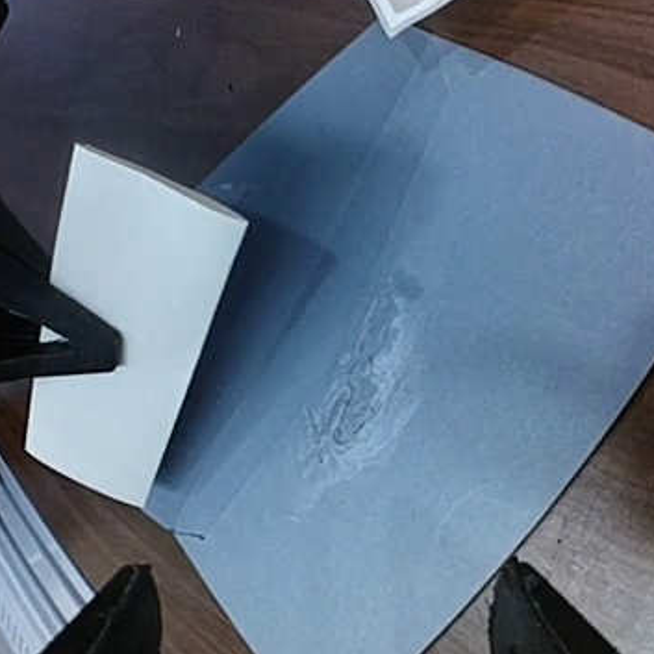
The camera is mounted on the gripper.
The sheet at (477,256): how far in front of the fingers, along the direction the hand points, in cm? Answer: 9.6 cm
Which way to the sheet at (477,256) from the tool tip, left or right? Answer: Right
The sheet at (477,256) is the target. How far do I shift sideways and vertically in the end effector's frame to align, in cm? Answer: Right by 4.3 cm; up by 2.1 cm
